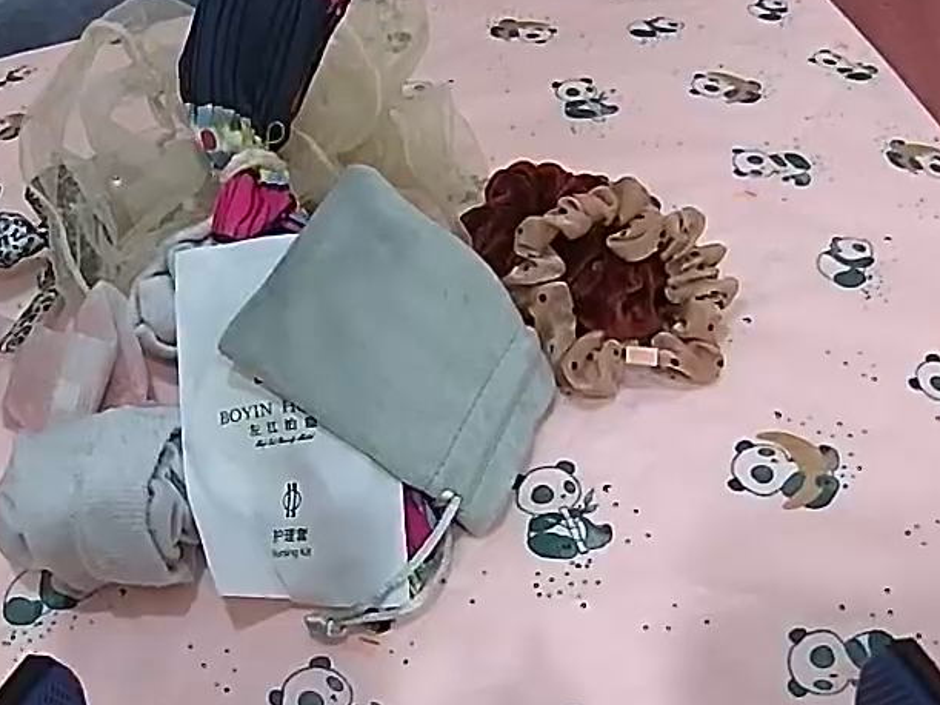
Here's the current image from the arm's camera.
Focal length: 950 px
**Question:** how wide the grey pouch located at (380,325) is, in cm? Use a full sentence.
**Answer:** The true width of the grey pouch located at (380,325) is 9.3 centimetres.

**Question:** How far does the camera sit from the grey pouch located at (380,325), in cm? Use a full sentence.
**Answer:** From where the picture was taken, the grey pouch located at (380,325) is about 27.1 centimetres away.

